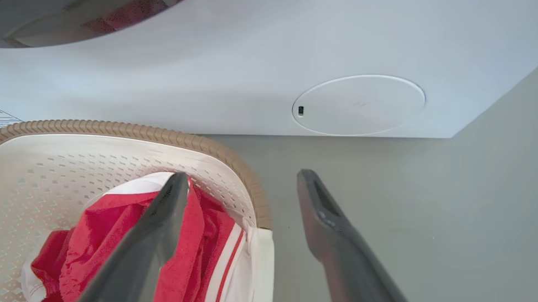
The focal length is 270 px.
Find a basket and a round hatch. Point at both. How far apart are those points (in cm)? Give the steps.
Basket: at (105, 128), depth ~ 20.8 cm
Round hatch: at (358, 104), depth ~ 21.1 cm
Offset in the image plane ~ 19.8 cm
Depth offset = 21.1 - 20.8 = 0.3 cm
Total distance = sqrt(offset in the image plane**2 + depth offset**2) = sqrt(19.8**2 + 0.3**2) = 19.8 cm
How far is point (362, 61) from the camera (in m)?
0.162
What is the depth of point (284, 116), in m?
0.246
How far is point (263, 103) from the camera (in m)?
0.226
